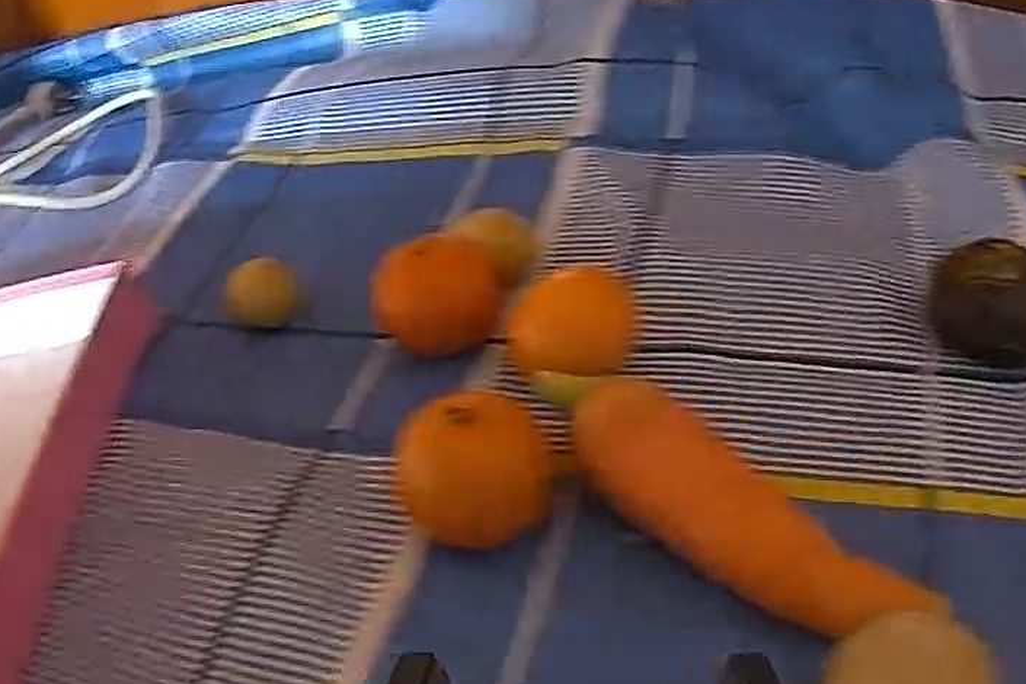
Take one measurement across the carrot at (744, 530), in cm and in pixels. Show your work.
Actual span ~ 2.6 cm
Opposite edges: (710, 577), (776, 488)
Span in the image = sqrt((776 - 710)**2 + (577 - 488)**2) = 111 px
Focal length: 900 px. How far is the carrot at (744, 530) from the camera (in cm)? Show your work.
Distance = focal length * actual span / span in the image = 900 * 2.6 / 111 = 21.1 cm
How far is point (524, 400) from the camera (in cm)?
26.5
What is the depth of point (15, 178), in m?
0.451
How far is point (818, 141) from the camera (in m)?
0.327
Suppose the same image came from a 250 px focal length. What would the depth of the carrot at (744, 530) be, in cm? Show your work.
Distance = focal length * actual span / span in the image = 250 * 2.6 / 111 = 5.9 cm
